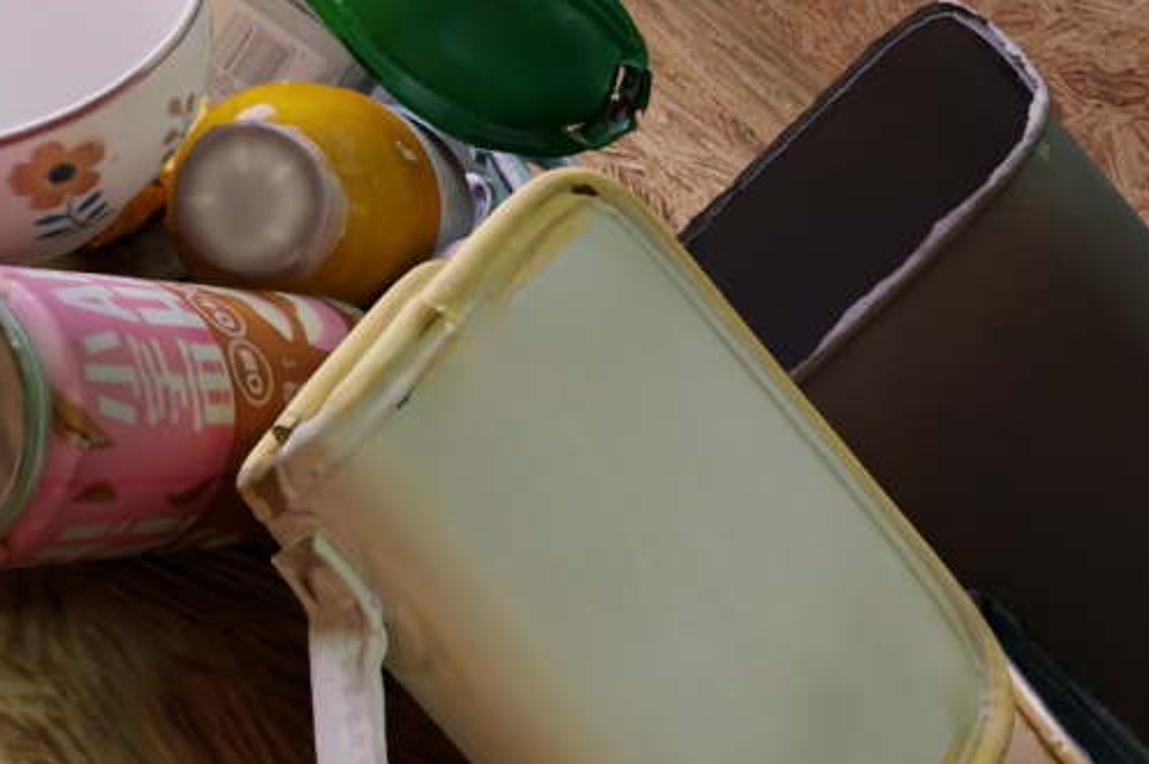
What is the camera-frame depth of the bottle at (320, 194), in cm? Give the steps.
Opposite edges: (168, 196), (472, 196)
Actual size across the view ~ 8.4 cm
Size in the image = 472 - 168 = 304 px
Focal length ~ 2130 px
Distance = focal length * actual size / size in the image = 2130 * 8.4 / 304 = 58.9 cm
